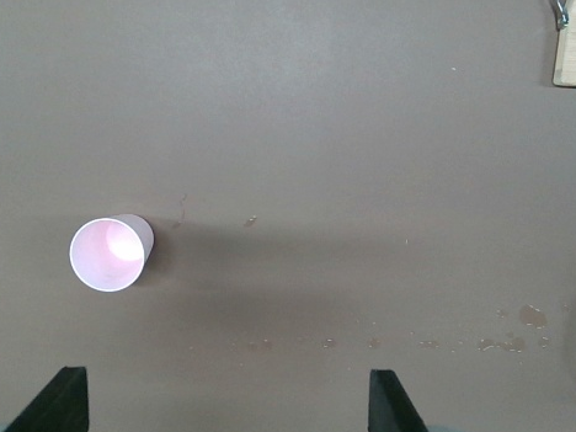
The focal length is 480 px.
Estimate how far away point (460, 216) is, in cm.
55.5
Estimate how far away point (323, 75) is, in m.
0.534
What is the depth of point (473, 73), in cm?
53.0
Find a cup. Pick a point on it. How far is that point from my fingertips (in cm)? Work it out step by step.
Where the fingertips would meet: at (231, 380), depth ≈ 16.4 cm
Cup: at (111, 249), depth ≈ 55.8 cm
Forward = object depth − fingertip depth = 55.8 − 16.4 = 39.4 cm
Right of the fingertips ≈ -16.5 cm
Down from the fingertips ≈ -0.4 cm
Straight-line distance = √(forward² + right² + down²) = √(39.4² + (-16.5)² + (-0.4)²) = 42.7 cm
